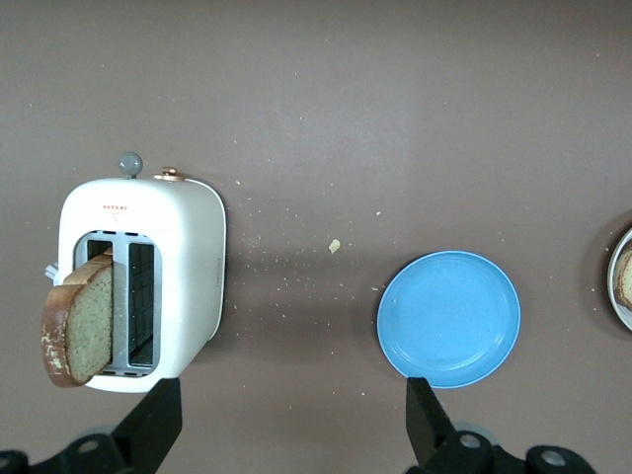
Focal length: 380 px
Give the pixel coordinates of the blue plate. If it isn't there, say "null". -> column 449, row 318
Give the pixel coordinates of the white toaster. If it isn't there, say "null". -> column 149, row 238
